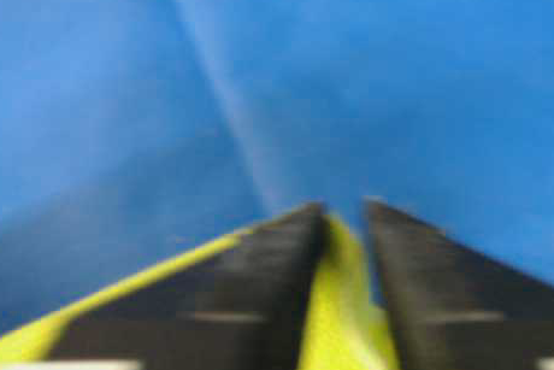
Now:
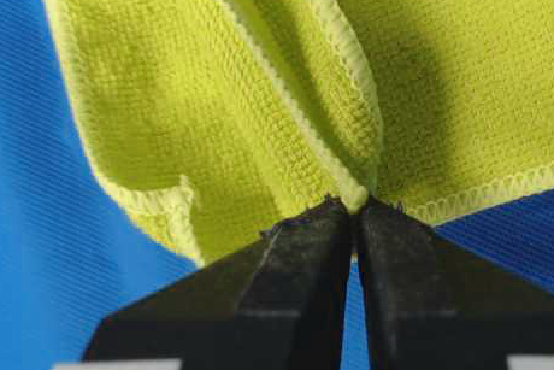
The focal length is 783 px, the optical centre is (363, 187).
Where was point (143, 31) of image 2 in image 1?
out of view
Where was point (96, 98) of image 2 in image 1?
out of view
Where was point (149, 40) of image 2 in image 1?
out of view
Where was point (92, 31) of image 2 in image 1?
out of view
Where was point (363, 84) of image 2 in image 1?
out of view
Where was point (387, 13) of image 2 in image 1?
out of view
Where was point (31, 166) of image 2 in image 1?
out of view
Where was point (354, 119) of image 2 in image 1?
out of view
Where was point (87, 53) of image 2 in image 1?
out of view
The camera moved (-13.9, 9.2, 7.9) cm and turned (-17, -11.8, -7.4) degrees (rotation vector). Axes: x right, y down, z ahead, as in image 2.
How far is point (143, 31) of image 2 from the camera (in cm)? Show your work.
In image 1: out of view, so can't triangulate
Depth by eye ≈ 18.6 cm
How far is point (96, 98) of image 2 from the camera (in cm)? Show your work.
In image 1: out of view, so can't triangulate
Depth by eye ≈ 18.4 cm
